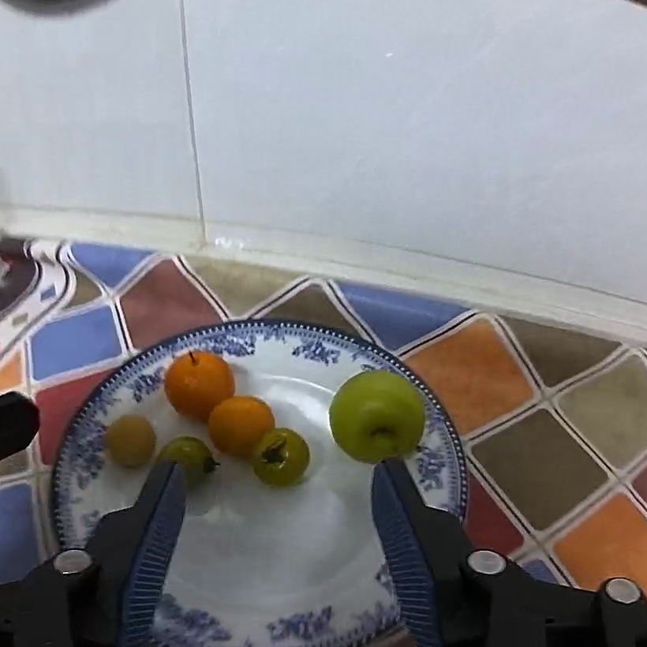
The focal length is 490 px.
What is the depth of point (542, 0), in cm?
17.8
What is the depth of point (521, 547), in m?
0.209
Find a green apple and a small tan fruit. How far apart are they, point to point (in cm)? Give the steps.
Green apple: at (379, 414), depth ~ 22.9 cm
Small tan fruit: at (131, 439), depth ~ 24.6 cm
Offset across the image ~ 12.8 cm
Depth offset = 24.6 - 22.9 = 1.7 cm
Straight-line distance = sqrt(offset across the image**2 + depth offset**2) = sqrt(12.8**2 + 1.7**2) = 12.9 cm
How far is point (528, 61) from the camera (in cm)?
20.4
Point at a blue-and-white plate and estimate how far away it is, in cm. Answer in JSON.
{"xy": [272, 630], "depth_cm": 17.9}
